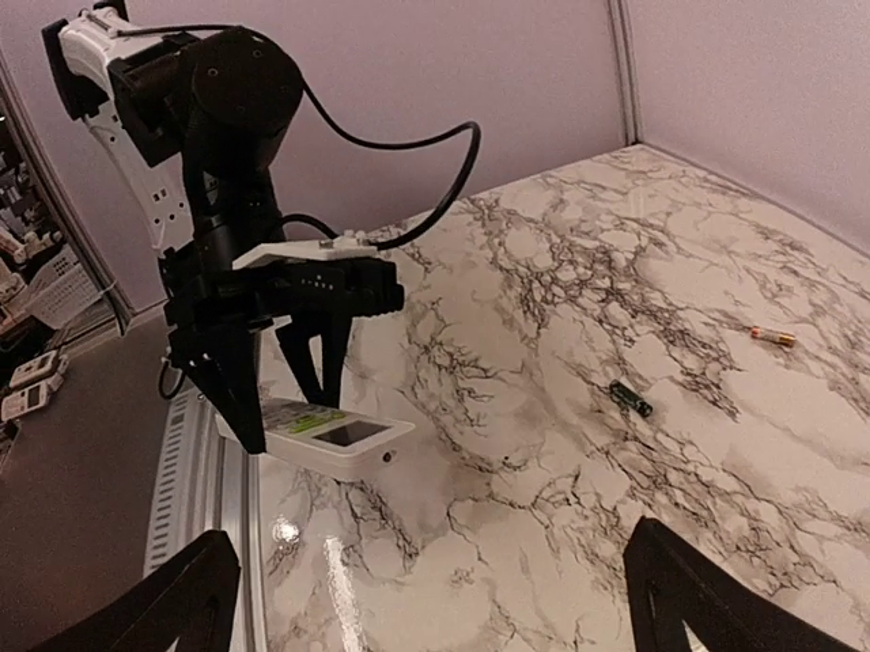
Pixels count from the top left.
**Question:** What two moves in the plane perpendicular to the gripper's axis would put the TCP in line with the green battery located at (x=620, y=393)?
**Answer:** right: 15.6 centimeters, down: 12.0 centimeters

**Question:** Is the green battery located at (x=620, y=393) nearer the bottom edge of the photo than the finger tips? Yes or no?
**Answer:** no

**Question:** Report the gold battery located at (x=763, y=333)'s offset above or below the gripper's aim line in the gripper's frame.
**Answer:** down: 7.6 centimeters

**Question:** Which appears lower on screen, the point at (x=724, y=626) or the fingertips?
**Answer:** the point at (x=724, y=626)

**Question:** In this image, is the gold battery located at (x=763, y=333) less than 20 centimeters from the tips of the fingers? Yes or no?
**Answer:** no

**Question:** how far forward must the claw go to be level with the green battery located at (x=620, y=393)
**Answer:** ~22.8 centimeters

